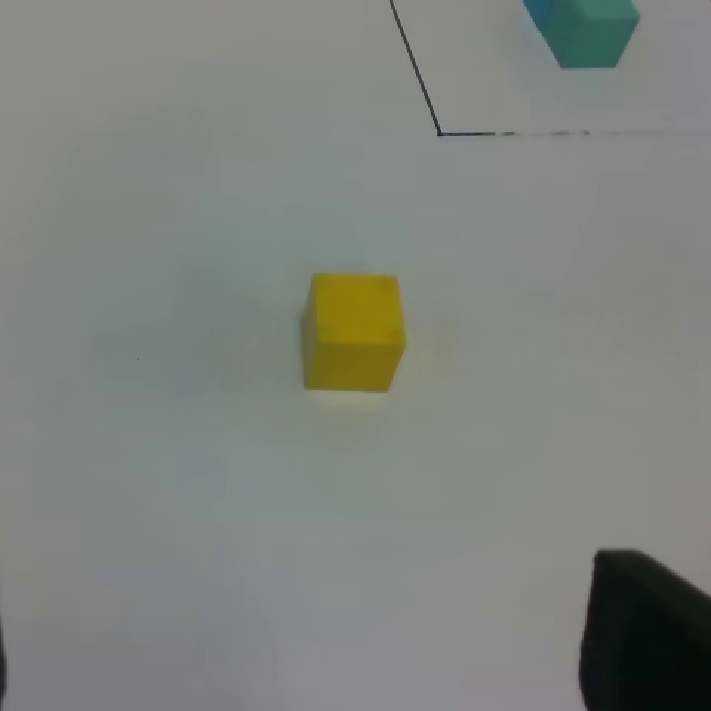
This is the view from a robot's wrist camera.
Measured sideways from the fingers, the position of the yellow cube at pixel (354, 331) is 3.1 cm right.
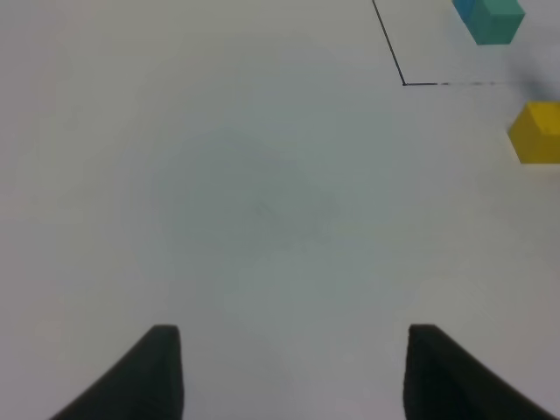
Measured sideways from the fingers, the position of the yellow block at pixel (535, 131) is 21.9 cm right.
